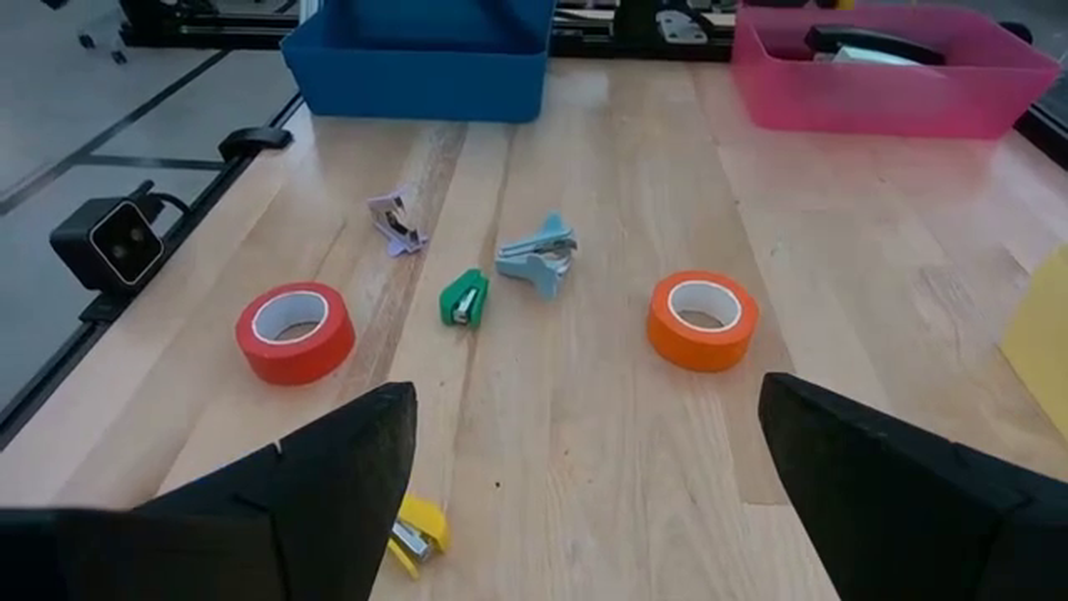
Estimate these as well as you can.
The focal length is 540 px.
Prompt: Does `assert z(the light blue staple remover) <= z(the yellow stapler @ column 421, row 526)` pass, with z the distance along the camera's optical axis?
Response: No.

Prompt: If the arm swaps the places of the orange tape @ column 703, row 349 and the yellow stapler, which way does the orange tape travel in the image, left or right?
Response: Left.

Prompt: If only the right half of the picture were blacked out, would the orange tape be mostly blacked out too?
Response: Yes.

